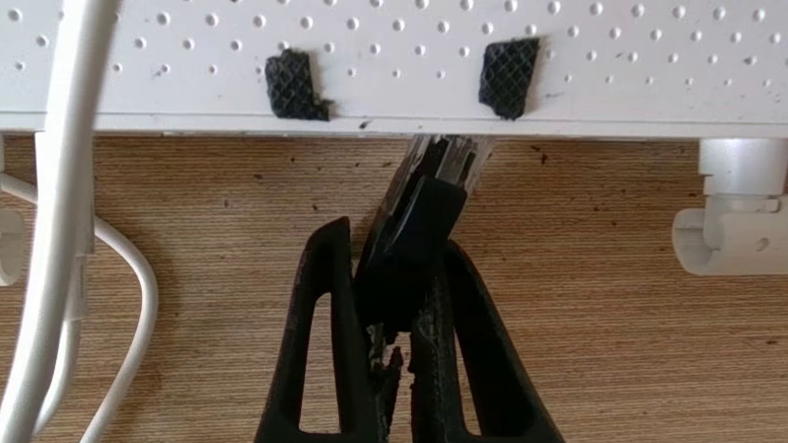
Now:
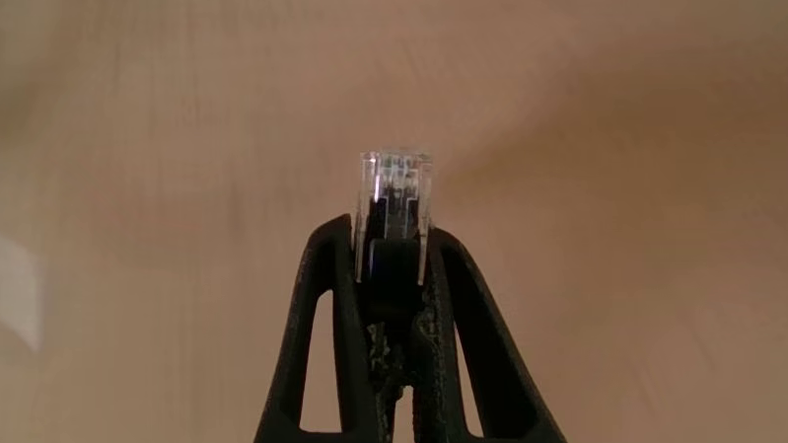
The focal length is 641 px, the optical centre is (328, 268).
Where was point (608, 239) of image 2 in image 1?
out of view
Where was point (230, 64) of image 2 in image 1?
hidden
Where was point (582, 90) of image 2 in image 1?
[777, 378]
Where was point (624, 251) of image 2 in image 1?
out of view
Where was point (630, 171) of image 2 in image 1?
out of view
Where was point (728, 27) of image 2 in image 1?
out of view
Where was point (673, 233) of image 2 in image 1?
out of view
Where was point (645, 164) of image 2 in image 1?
out of view
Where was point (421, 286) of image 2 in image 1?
on the gripper
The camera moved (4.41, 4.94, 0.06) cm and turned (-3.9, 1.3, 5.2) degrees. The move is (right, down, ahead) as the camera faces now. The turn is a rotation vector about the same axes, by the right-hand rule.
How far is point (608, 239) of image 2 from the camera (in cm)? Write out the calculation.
Match in image 1: out of view, so can't triangulate
Depth by eye ≈ 16.5 cm
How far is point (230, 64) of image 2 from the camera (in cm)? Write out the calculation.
Match in image 1: hidden, so can't triangulate
Depth by eye ≈ 13.8 cm
